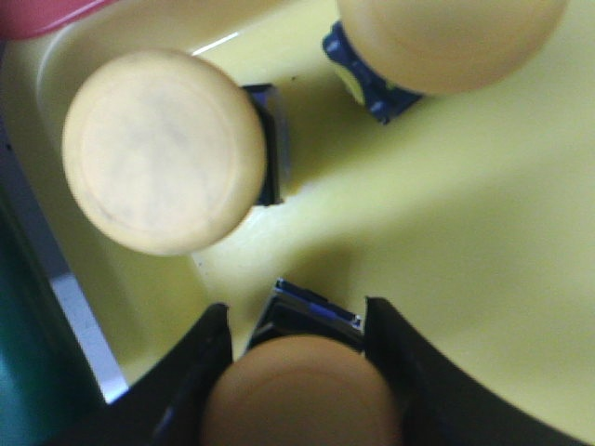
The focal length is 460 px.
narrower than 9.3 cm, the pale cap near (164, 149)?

Yes.

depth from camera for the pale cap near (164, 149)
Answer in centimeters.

8.4 cm.

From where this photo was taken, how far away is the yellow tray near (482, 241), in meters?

0.158 m.

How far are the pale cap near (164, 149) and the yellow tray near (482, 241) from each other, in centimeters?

11.7 cm.

